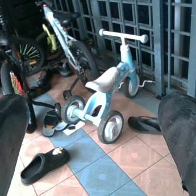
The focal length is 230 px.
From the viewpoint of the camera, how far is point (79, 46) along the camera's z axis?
4.726 feet

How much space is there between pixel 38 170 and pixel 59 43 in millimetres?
1128

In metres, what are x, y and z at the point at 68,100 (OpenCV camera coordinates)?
(-0.167, 0.012, 1.304)

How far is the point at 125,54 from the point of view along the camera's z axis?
1317 mm

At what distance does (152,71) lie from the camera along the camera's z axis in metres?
1.405

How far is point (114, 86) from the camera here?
4.182ft

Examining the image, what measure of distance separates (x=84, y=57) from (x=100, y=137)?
21.41 inches

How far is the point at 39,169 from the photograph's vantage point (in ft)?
3.566

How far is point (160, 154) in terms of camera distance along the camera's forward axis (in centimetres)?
111.0

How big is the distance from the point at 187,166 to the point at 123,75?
1.254 metres

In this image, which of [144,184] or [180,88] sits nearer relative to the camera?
[144,184]

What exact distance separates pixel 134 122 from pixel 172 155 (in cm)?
117.9

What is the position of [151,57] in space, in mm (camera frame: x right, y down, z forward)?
(310, -237, 1358)

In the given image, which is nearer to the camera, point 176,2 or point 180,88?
point 176,2

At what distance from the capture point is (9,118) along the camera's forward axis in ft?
0.253

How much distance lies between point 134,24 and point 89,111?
22.44 inches

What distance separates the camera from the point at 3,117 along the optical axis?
0.073 meters

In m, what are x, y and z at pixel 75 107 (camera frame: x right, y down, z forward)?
(-0.130, 0.054, 1.325)

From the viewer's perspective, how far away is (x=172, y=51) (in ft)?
4.130

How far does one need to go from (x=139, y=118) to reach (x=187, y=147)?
3.924ft

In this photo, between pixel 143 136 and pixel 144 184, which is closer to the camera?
pixel 144 184
